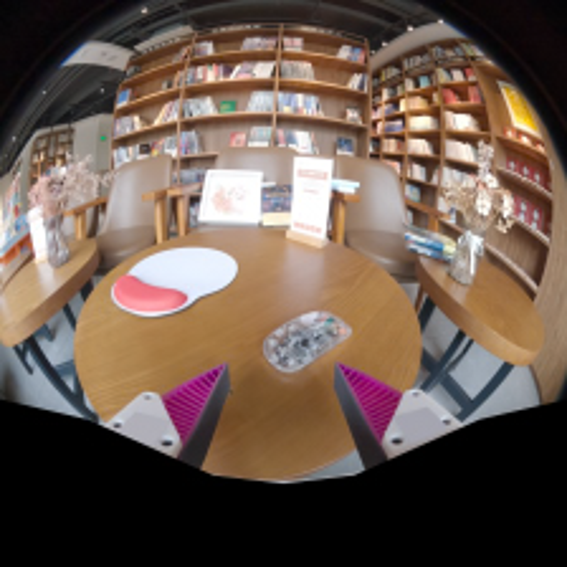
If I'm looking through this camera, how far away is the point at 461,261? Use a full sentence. The camera's distance to the point at 461,261 comes out to 42.5 cm.
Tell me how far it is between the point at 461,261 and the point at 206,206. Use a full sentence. Measured point to point, the point at 461,261 and the point at 206,206 are 106.9 cm apart.
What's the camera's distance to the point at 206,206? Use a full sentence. Looking through the camera, the point at 206,206 is about 100.4 cm away.
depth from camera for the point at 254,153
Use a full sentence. From where the picture was taken, the point at 254,153 is about 105.6 cm away.
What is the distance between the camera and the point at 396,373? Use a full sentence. The range from the camera to the point at 396,373 is 22.5 cm.
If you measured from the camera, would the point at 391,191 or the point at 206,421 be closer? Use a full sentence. The point at 391,191 and the point at 206,421 differ in depth, and the closer of them is the point at 206,421.
